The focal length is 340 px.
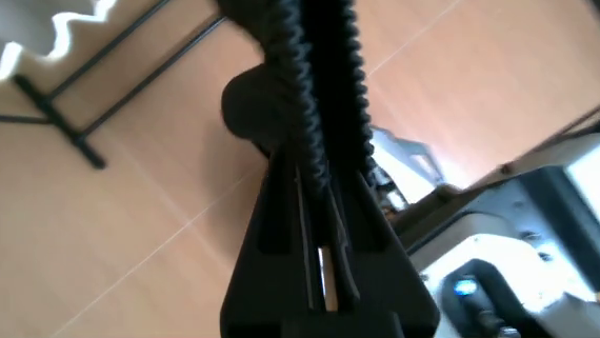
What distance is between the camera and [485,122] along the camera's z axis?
1330 mm

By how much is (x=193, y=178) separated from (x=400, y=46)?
890mm

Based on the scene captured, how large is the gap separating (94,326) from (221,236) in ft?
1.909

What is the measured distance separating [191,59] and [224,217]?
1.881 ft

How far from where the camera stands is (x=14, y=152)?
1.125 m

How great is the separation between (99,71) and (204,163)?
0.477m

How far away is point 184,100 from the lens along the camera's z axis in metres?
1.183

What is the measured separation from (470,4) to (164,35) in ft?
3.629

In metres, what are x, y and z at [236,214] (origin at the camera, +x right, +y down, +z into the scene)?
(-0.235, 0.165, 1.254)

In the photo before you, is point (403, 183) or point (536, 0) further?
point (536, 0)

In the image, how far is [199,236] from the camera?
1.246 m

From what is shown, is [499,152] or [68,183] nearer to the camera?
[68,183]

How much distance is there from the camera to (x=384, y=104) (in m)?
1.275

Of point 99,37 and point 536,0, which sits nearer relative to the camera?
point 99,37

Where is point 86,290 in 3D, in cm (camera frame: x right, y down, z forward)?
(-78.0, 44.3, 121.1)

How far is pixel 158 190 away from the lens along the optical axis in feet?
3.961

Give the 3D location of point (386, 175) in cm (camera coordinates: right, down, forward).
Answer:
(25.8, 1.8, 104.6)

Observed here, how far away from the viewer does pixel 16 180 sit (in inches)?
44.75

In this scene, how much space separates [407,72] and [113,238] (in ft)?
4.041

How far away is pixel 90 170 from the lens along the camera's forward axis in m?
1.166

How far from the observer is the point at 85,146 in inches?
44.85
